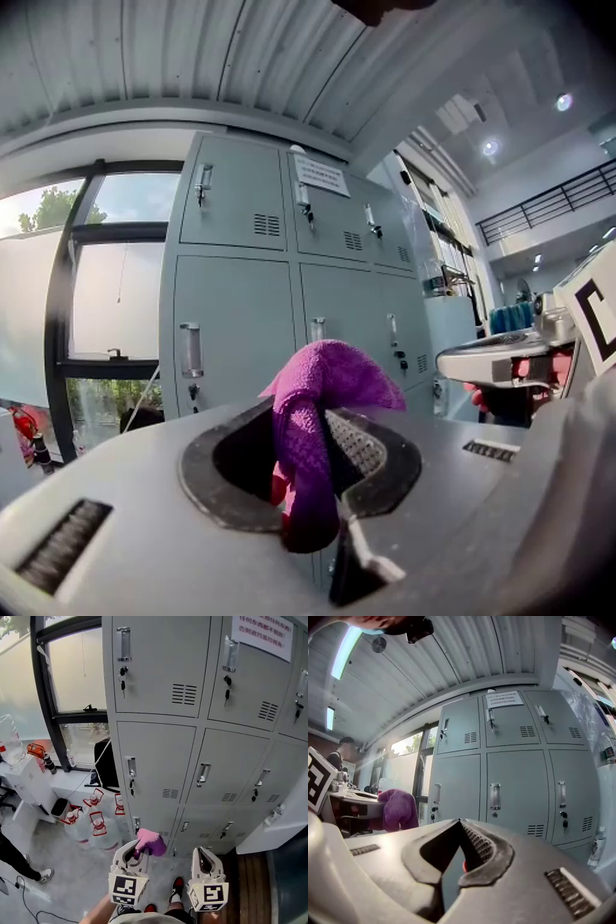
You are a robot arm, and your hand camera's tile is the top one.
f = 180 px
Prompt: From this vantage point, how far off is the spot at (245, 363) in metres? Answer in JSON.
Response: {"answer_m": 0.350}

Prompt: Report the depth value at the purple cloth seen at (317, 391). Report lengths in metres. Answer in JSON.
Response: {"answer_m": 0.094}

Prompt: Could you estimate how far the spot at (352, 277) is from the camera in metres? Answer in JSON.
Response: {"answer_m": 0.539}

